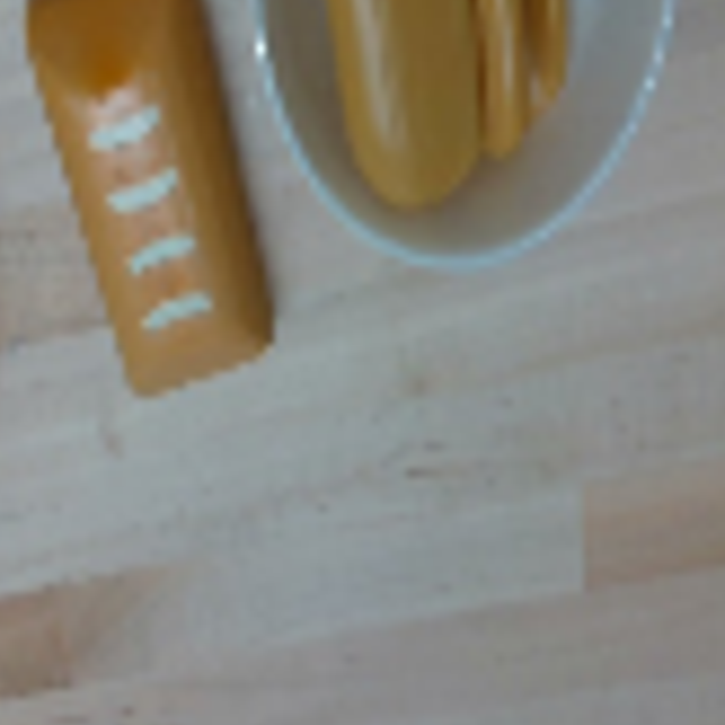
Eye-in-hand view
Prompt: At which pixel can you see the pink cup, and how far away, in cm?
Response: pink cup not visible

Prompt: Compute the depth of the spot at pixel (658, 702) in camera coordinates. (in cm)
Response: 41.5 cm

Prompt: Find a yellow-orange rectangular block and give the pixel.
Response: (145, 154)

